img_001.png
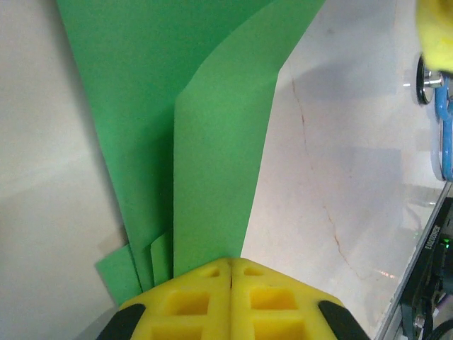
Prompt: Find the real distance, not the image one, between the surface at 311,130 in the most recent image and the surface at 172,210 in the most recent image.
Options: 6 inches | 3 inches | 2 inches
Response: 3 inches

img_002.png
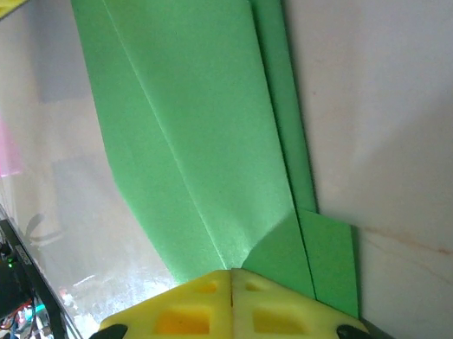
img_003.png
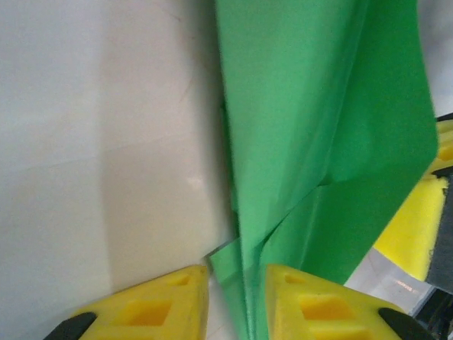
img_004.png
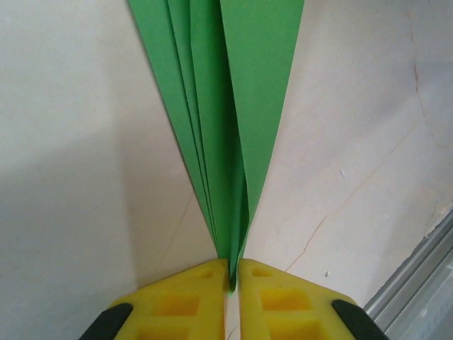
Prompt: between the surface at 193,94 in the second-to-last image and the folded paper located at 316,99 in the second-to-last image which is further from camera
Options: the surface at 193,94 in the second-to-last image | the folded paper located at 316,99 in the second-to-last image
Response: the folded paper located at 316,99 in the second-to-last image

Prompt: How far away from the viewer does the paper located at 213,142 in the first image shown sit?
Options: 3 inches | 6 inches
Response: 3 inches

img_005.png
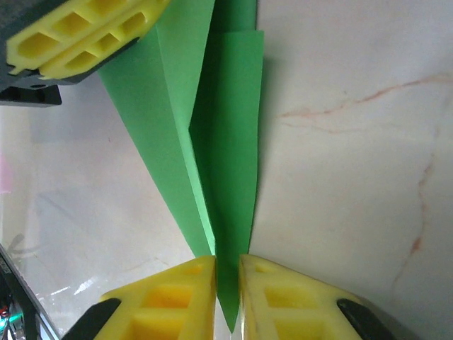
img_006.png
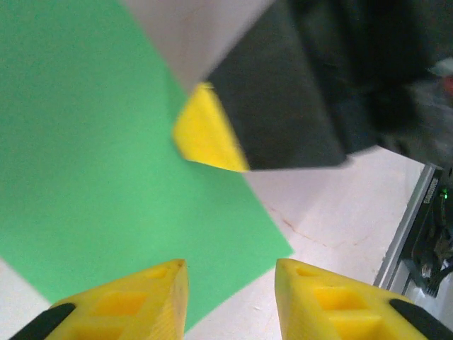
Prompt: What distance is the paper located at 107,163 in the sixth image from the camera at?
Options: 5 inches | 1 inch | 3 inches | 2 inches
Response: 5 inches

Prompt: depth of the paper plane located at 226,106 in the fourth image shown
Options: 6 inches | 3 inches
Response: 3 inches

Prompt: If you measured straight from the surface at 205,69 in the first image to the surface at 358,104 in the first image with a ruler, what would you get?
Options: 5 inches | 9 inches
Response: 5 inches

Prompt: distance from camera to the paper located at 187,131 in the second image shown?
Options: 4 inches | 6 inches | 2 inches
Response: 4 inches

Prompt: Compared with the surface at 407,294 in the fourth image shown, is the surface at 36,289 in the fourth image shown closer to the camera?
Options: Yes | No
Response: Yes

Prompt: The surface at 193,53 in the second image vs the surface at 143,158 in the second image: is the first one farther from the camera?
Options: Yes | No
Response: No

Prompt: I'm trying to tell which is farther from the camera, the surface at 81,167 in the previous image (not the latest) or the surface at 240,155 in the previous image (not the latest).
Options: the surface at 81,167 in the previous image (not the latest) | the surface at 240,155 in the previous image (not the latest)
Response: the surface at 81,167 in the previous image (not the latest)

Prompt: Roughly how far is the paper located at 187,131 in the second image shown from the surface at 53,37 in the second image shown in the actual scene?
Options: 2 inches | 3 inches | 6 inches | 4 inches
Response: 4 inches

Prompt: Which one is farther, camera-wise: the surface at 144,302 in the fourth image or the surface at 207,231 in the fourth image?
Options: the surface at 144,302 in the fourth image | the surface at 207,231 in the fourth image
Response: the surface at 207,231 in the fourth image

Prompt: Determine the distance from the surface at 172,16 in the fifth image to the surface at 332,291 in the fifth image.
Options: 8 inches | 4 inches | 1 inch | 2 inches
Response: 4 inches

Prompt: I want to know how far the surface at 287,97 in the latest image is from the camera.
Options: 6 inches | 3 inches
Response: 3 inches

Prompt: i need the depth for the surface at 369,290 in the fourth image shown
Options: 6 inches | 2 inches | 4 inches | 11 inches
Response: 6 inches

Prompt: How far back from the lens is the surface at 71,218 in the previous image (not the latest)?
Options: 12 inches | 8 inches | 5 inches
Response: 8 inches

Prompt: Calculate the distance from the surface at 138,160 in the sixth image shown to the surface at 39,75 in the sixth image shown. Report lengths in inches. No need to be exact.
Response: 2 inches

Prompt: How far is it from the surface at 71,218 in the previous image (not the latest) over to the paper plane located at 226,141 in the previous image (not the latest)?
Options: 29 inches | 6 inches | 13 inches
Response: 6 inches

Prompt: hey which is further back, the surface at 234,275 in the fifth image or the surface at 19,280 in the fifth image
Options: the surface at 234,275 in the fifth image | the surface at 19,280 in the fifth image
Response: the surface at 19,280 in the fifth image

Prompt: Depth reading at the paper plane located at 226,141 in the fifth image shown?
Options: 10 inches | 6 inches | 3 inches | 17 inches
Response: 3 inches

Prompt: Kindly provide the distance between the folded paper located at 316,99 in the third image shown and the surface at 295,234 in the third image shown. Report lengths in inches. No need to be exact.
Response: 2 inches

